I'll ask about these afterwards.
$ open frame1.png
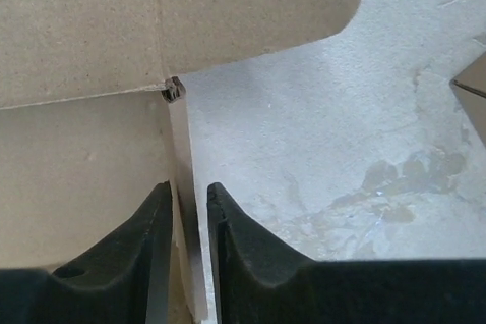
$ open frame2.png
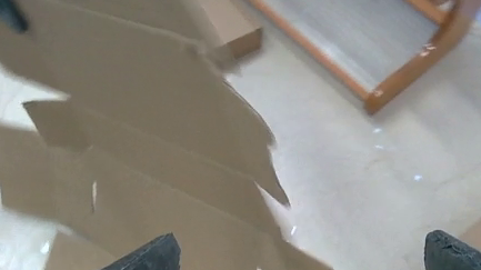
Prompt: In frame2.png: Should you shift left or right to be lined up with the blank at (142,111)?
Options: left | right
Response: left

